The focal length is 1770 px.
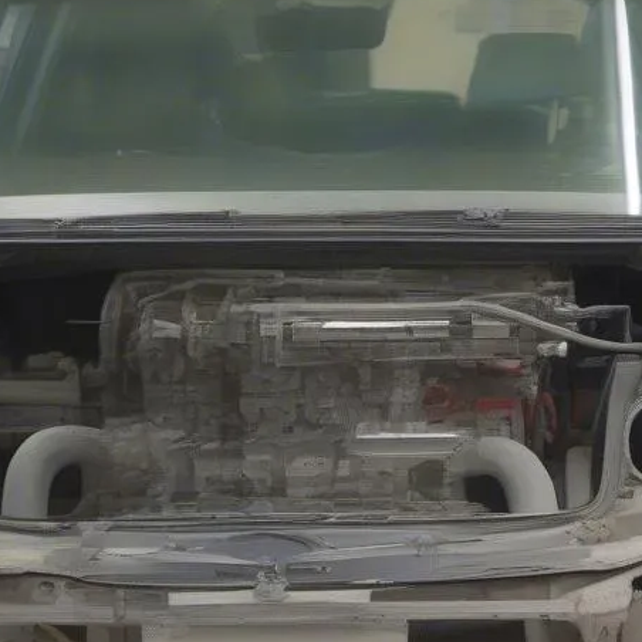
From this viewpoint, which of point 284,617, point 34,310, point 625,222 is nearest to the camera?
point 284,617

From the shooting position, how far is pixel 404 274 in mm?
3058

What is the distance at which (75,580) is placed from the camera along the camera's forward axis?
233cm

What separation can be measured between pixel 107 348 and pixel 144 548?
833 mm

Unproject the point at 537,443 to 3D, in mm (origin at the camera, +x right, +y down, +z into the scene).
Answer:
(378, 215, 3074)

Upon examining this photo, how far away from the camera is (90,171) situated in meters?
3.09

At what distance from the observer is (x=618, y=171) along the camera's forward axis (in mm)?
2981

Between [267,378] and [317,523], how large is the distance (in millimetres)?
594

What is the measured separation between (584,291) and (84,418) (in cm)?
97

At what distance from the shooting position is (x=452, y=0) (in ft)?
10.6

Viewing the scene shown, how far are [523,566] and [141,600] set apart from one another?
1.64 ft

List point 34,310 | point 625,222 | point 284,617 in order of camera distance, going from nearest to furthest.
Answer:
point 284,617, point 625,222, point 34,310

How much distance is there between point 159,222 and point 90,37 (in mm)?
650

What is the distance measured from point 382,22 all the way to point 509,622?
124 cm

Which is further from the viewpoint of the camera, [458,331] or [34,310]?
[34,310]

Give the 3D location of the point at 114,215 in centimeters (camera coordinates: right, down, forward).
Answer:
(-33, -17, 289)

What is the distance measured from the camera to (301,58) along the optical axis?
3.31 meters

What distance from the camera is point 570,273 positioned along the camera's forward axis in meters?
3.15

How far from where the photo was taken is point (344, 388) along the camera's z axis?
3032mm

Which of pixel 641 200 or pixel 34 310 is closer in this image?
pixel 641 200

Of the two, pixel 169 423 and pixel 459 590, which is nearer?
pixel 459 590

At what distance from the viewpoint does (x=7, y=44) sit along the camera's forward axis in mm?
3350

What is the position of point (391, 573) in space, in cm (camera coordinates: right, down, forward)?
(9, 33, 228)
